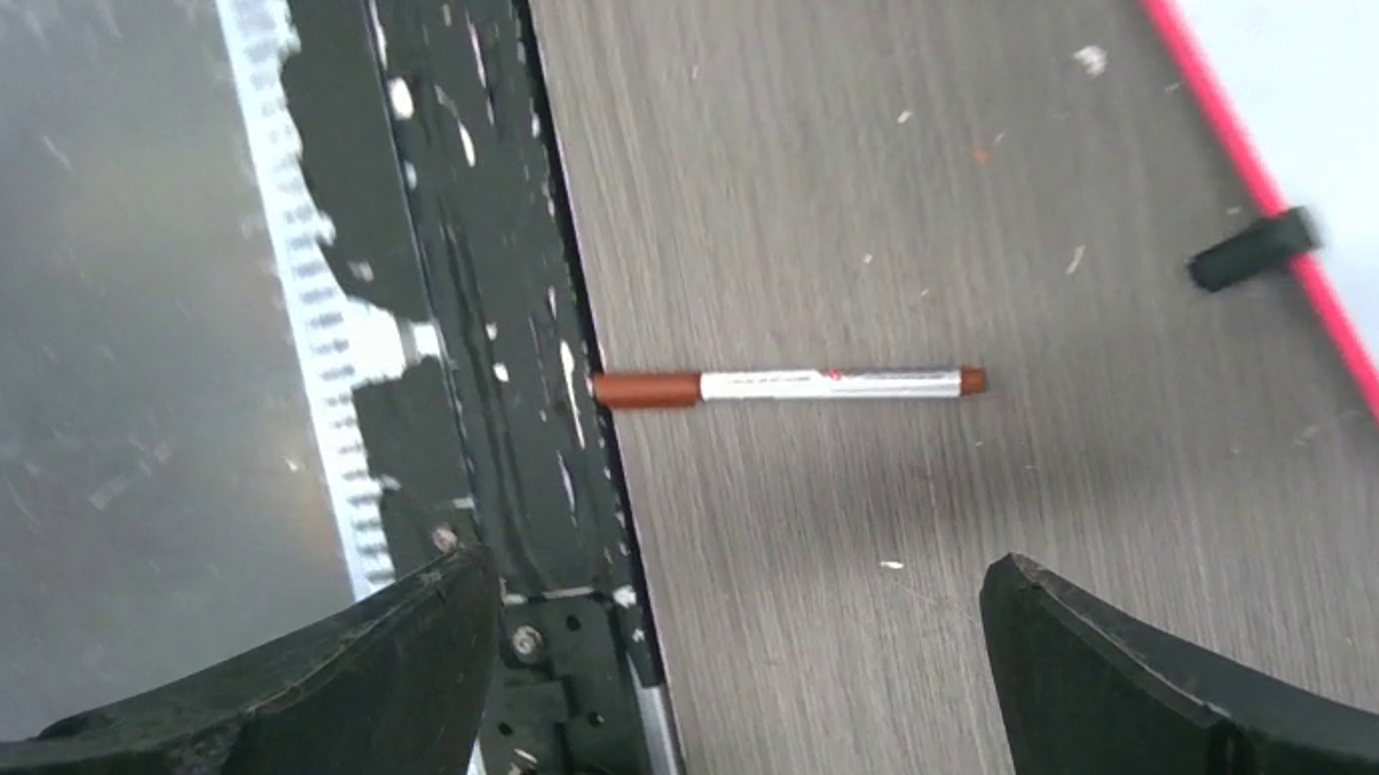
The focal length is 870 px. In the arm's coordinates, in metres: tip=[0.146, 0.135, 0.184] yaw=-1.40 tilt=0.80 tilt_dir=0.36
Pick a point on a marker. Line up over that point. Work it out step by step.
Marker: at (627, 388)
Going straight down, the gripper lands at: (836, 473)
Offset right in the picture ≈ -0.078 m
Offset up in the picture ≈ 0.032 m
Picture right, in the arm's axes = (cos(yaw), sin(yaw)) = (cos(-1.40), sin(-1.40)) = (0.170, -0.985)
Picture up, in the arm's axes = (-sin(yaw), cos(yaw)) = (0.985, 0.170)
Move = offset right × picture right + offset up × picture up = -0.078 × (0.170, -0.985) + 0.032 × (0.985, 0.170) = (0.018, 0.082) m
New position = tip + move = (0.146, 0.135) + (0.018, 0.082) = (0.164, 0.217) m
Length of the move = √(0.018² + 0.082²) = 0.084 m
Already lined up (within 0.02 m)? 0.084 ≥ 0.02, so no
